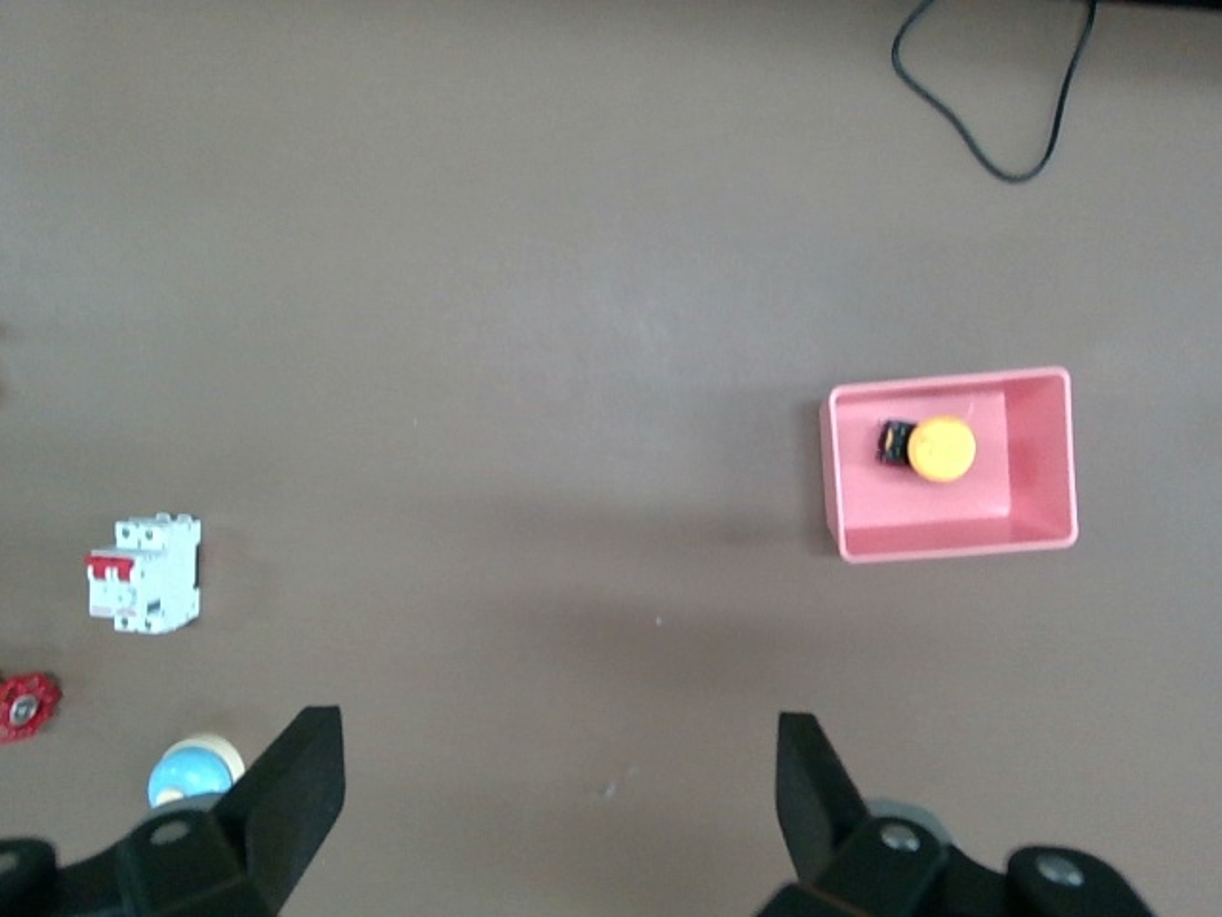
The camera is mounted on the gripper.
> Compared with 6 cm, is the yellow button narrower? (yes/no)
yes
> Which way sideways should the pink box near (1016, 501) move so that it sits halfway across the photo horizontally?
left
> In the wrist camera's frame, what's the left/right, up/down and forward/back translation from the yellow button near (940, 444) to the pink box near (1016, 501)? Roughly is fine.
right by 9 cm; down by 4 cm; forward by 8 cm
